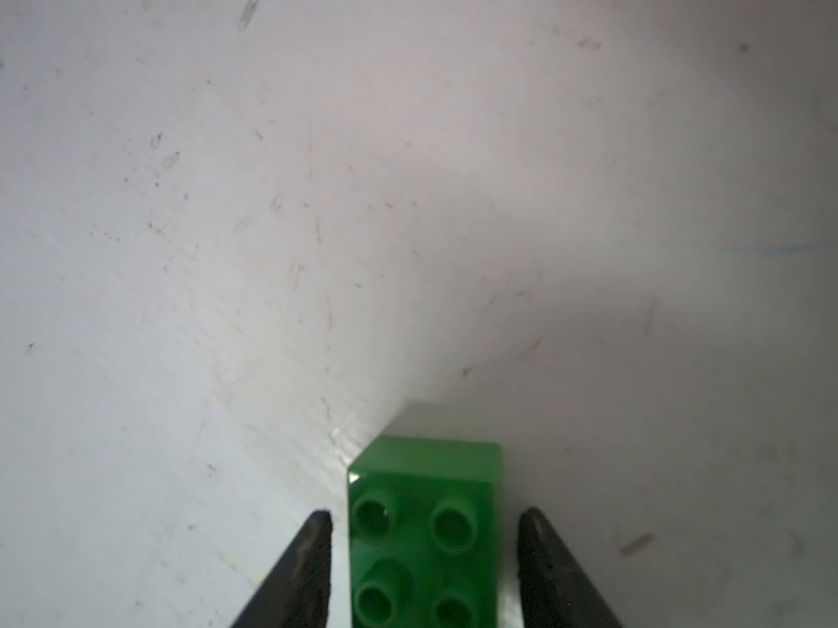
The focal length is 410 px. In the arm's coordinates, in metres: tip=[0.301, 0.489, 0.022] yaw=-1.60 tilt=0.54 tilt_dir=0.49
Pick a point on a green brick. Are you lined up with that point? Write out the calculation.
Green brick: at (422, 486)
Where the gripper would land: (428, 532)
Gap right in the picture ~ 0.003 m
Gap up in the picture ~ 0.016 m
Picture right, in the arm's axes = (cos(yaw), sin(yaw)) = (cos(-1.60), sin(-1.60)) = (-0.029, -1.000)
Picture up, in the arm's axes = (-sin(yaw), cos(yaw)) = (1.000, -0.029)
Move = gap right * picture right + gap up * picture up = 0.003 * (-0.029, -1.000) + 0.016 * (1.000, -0.029) = (0.016, -0.003) m
Goal = tip + move = (0.301, 0.489) + (0.016, -0.003) = (0.317, 0.486) m
Length of the move = sqrt(0.016**2 + (-0.003)**2) = 0.016 m
Lined up (within 0.02 m)? 0.016 < 0.02, so yes
